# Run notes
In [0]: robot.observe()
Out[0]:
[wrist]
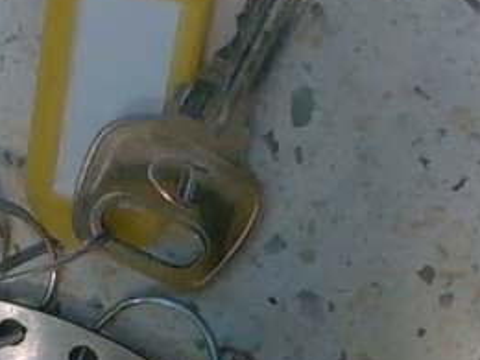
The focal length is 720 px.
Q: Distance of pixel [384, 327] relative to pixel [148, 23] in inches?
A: approximately 2.1 inches
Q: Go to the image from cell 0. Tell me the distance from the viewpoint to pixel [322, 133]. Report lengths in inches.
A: approximately 3.9 inches
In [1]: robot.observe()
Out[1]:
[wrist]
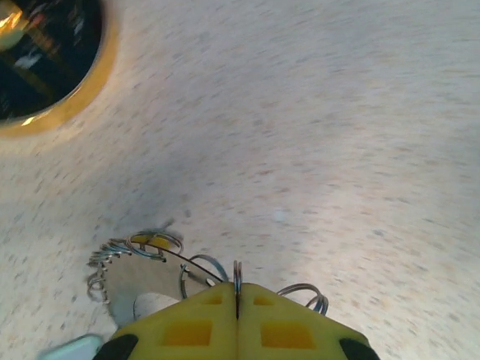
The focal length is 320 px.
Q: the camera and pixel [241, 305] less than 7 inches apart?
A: yes
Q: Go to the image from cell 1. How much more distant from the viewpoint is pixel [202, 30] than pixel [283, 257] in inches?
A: approximately 1.3 inches
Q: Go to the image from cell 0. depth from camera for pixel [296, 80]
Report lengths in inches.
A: approximately 3.9 inches
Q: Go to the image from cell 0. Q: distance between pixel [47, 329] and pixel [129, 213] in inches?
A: approximately 0.9 inches
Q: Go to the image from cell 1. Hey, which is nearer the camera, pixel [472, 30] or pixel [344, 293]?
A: pixel [344, 293]
